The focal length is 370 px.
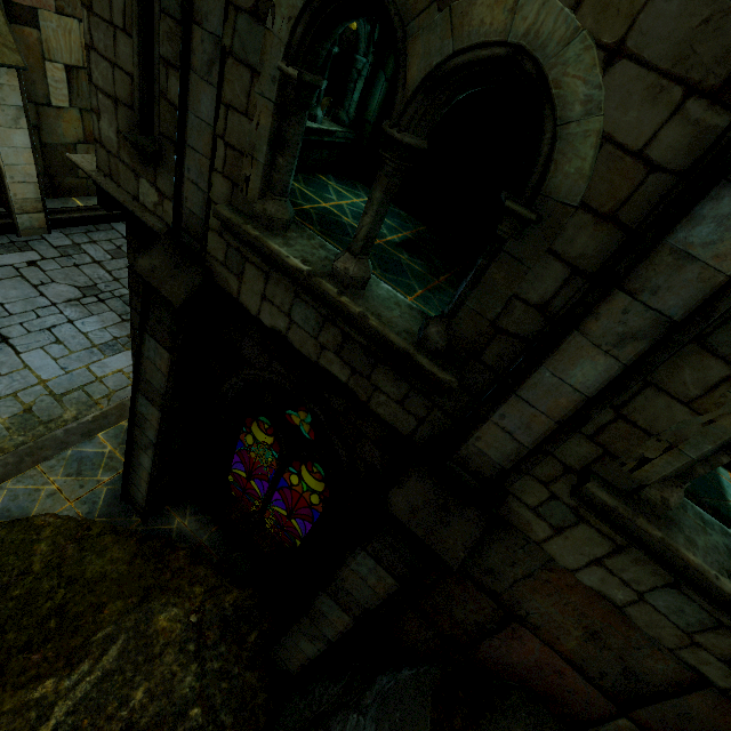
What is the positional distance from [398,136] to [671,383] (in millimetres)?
2287

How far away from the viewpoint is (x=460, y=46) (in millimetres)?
2045

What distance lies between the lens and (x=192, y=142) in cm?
343

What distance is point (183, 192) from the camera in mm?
3781

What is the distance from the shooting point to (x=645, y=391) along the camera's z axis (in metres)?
2.27

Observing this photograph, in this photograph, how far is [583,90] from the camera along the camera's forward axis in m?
1.86

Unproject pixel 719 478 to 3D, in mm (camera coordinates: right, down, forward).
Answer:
(5078, 1616, 5250)

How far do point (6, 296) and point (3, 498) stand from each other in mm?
5915

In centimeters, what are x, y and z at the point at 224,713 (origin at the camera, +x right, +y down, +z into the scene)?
(-199, 491, 516)

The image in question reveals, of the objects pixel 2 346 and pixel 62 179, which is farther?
pixel 62 179

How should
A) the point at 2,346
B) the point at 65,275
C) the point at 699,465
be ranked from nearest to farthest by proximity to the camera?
1. the point at 699,465
2. the point at 2,346
3. the point at 65,275

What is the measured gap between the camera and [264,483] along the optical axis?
27.0 ft

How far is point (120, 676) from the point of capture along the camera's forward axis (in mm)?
5039

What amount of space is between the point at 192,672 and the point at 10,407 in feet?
21.1

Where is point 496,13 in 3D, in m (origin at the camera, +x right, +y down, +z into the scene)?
(0.68, -1.84, 1.91)

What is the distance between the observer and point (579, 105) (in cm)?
189

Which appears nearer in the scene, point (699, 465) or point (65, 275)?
point (699, 465)

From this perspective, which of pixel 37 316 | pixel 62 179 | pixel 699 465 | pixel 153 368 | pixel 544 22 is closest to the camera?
pixel 544 22

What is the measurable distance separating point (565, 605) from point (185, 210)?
5341 mm

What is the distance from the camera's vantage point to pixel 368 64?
720cm

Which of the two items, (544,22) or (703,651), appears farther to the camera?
(703,651)

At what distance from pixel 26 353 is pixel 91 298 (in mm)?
2454

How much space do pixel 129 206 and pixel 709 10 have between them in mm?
5131
